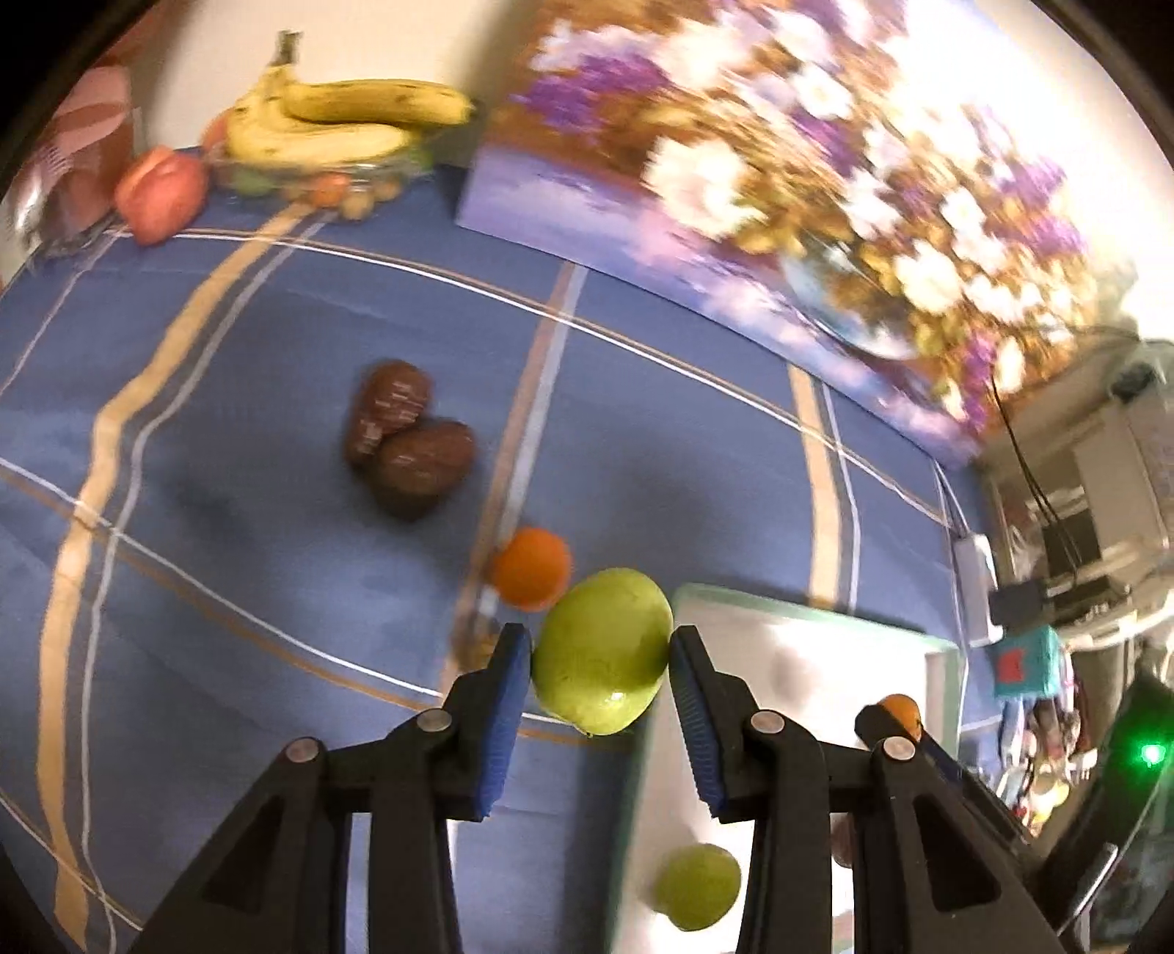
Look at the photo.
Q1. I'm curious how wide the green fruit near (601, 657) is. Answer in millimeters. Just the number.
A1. 33

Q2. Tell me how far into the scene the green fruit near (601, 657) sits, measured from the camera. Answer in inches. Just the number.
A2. 4.2

